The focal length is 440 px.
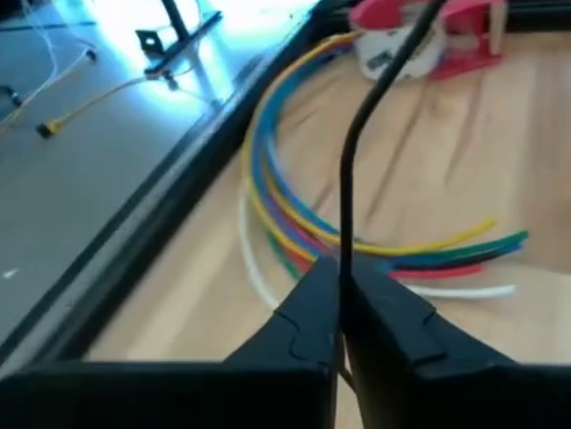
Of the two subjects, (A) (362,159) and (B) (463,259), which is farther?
(A) (362,159)

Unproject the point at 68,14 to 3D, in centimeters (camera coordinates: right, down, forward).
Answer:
(-186.3, -172.0, 374.5)

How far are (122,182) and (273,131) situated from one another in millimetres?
1629

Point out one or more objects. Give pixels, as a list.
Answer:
- red tape dispenser [431,30]

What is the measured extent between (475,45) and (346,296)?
1.259 feet

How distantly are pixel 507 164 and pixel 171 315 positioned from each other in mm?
252

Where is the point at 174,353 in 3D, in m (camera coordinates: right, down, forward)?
(-0.068, 0.085, 0.269)

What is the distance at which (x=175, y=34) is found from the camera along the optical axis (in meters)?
2.736

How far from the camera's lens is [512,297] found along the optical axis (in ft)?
0.782

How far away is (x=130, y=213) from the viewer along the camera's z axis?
1715 mm

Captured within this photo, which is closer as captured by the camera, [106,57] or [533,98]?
[533,98]

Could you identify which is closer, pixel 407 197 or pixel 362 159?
pixel 407 197

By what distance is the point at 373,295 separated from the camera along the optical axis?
0.081 m

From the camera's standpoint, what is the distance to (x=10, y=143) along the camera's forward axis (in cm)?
241.1

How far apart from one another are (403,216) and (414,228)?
0.013m

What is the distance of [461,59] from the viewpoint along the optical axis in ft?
1.295

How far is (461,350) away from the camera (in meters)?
0.060

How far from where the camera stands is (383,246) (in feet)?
0.906
